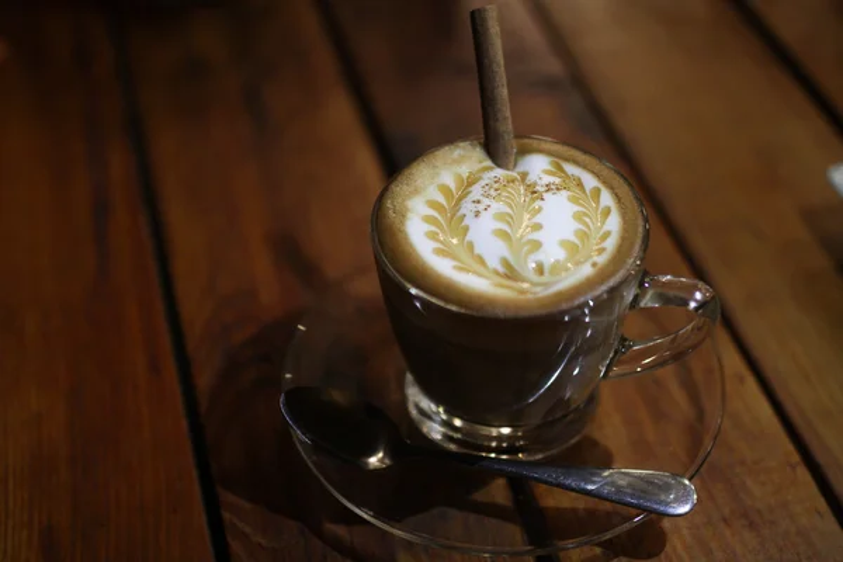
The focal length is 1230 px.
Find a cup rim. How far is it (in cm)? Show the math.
Position in the image: (513, 315)
Opposite edges: (375, 259), (648, 242)
Size in the image = sqrt((648 - 375)^2 + (259 - 242)^2) = 274 px
Physical size ≈ 7.9 cm
Distance from the camera = focal length * physical size / size in the image = 1230 * 7.9 / 274 = 35.5 cm
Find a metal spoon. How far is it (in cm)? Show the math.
Position in the image: (388, 448)
Opposite edges: (281, 409), (694, 502)
Size in the image = sqrt((694 - 281)^2 + (502 - 409)^2) = 423 px
Physical size ≈ 13.0 cm
Distance from the camera = focal length * physical size / size in the image = 1230 * 13.0 / 423 = 37.8 cm
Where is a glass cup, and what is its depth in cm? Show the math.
Position in the image: (530, 357)
Opposite edges: (406, 380), (715, 321)
Size in the image = sqrt((715 - 406)^2 + (380 - 321)^2) = 315 px
Physical size ≈ 9.6 cm
Distance from the camera = focal length * physical size / size in the image = 1230 * 9.6 / 315 = 37.5 cm
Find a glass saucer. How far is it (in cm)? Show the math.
Position in the image: (486, 499)
Opposite edges: (284, 385), (706, 457)
Size in the image = sqrt((706 - 284)^2 + (457 - 385)^2) = 428 px
Physical size ≈ 13.3 cm
Distance from the camera = focal length * physical size / size in the image = 1230 * 13.3 / 428 = 38.2 cm
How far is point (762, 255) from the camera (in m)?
0.44
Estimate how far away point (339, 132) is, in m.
0.50
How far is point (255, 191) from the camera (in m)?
0.48
